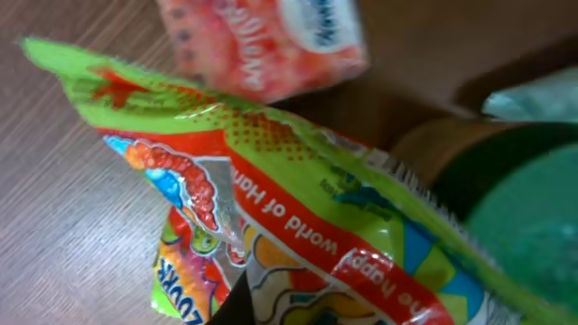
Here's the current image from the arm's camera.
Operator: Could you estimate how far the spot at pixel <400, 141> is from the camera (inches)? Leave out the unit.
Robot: 5.7
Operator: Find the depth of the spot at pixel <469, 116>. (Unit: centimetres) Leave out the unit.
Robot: 14.1
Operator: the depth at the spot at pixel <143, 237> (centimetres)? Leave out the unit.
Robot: 16.7
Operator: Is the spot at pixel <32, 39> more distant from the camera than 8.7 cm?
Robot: Yes
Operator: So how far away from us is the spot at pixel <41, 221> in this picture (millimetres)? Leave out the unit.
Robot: 172
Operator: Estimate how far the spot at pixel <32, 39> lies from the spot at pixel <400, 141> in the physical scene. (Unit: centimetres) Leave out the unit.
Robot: 19.9
